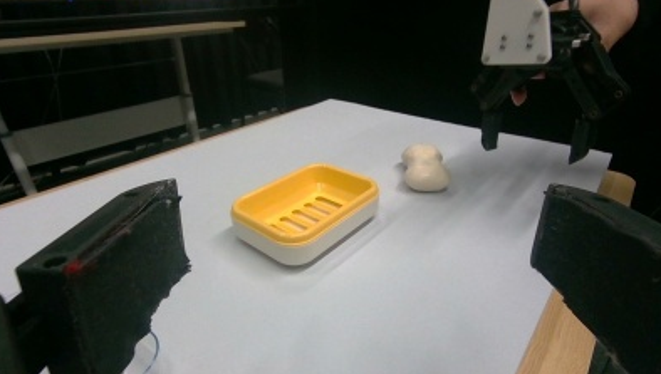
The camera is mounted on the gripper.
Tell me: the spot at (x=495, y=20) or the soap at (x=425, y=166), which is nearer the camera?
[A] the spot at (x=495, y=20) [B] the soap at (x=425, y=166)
A
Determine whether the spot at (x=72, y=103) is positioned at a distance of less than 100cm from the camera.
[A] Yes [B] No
B
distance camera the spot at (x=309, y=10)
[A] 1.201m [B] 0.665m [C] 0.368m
A
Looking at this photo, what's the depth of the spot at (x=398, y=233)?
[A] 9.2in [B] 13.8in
B
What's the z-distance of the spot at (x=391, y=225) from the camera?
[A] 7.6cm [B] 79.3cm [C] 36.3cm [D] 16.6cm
C
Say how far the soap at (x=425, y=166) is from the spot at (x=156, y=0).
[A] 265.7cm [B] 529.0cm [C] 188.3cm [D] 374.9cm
C
